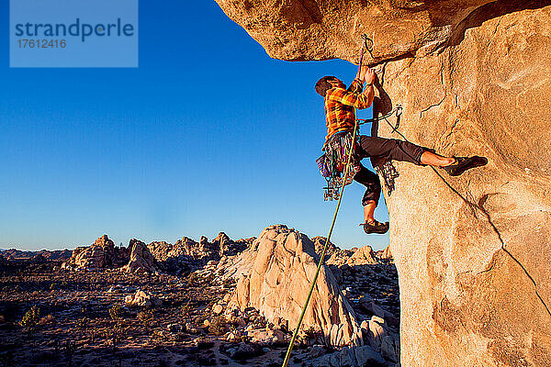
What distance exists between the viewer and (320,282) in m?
15.7

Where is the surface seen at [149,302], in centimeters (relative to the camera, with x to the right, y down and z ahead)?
(-846, 797, 2303)

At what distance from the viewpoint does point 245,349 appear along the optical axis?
1419 centimetres

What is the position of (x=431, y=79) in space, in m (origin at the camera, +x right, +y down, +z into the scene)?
(1.82, -1.22, 4.01)

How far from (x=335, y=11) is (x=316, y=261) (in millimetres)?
15290

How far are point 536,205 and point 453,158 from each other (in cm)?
93

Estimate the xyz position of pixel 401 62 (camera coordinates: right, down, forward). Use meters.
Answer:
(1.57, -1.50, 4.26)

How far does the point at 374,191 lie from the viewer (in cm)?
483

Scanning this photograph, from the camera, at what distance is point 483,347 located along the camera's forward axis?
351 centimetres

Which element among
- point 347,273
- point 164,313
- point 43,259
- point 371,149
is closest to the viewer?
point 371,149

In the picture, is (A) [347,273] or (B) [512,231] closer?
(B) [512,231]

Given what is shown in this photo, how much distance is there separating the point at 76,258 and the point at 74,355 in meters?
35.8

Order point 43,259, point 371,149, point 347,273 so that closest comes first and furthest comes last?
point 371,149, point 347,273, point 43,259

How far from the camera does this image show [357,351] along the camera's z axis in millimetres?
12305

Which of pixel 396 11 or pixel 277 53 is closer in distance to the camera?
pixel 396 11

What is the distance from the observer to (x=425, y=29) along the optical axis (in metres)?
3.85

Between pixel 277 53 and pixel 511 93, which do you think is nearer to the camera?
pixel 511 93

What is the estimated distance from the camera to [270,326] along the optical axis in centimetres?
1653

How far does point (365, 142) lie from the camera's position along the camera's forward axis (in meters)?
4.22

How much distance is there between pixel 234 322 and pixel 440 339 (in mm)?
15465

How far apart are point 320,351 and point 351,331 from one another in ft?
5.20

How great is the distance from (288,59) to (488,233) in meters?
3.30

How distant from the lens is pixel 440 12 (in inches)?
145
